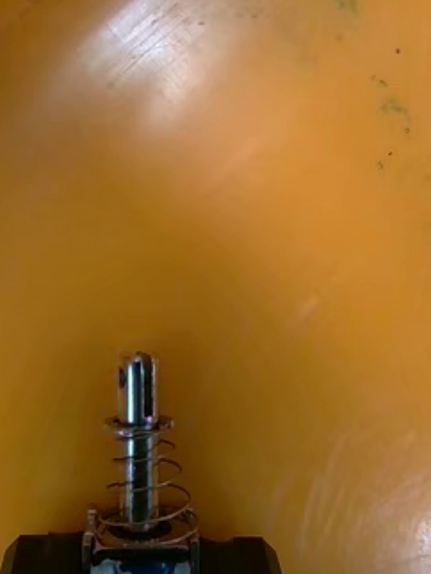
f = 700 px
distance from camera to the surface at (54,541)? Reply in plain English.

The camera is separated from the surface at (54,541) by 9.8 cm.

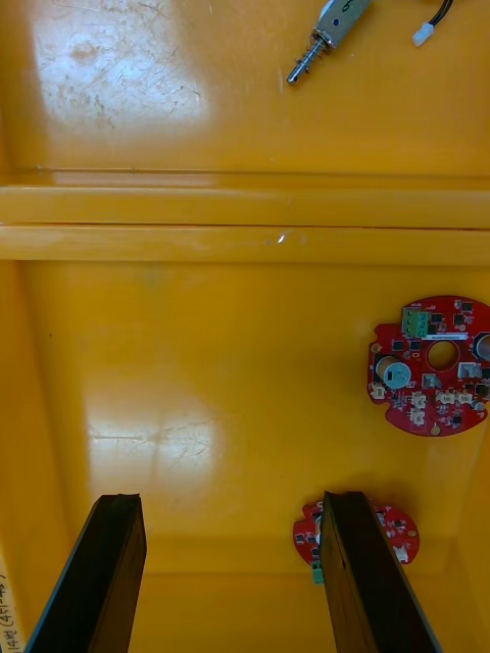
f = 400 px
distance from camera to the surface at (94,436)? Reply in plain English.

The camera is separated from the surface at (94,436) by 27.9 cm.

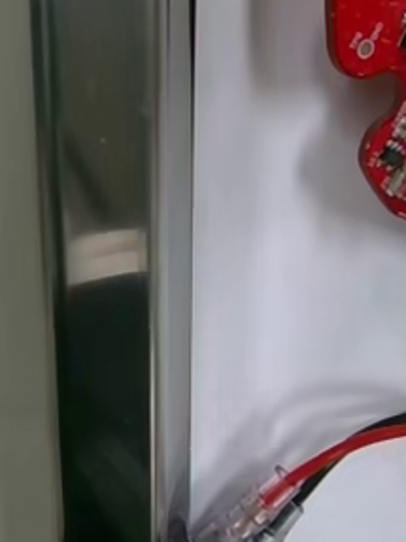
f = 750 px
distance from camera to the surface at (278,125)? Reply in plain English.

The camera is separated from the surface at (278,125) by 10.4 cm.

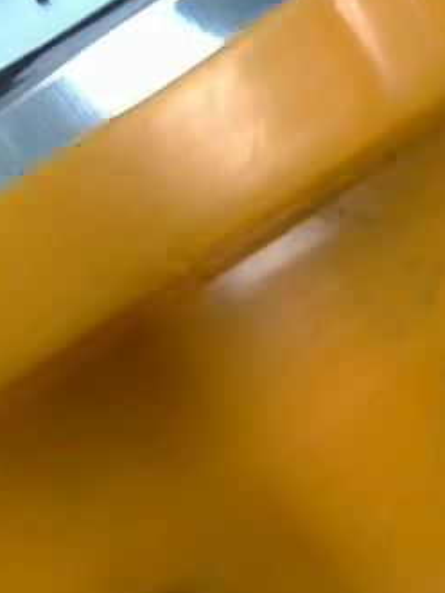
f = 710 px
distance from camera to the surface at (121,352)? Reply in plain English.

The camera is separated from the surface at (121,352) by 13.6 cm.

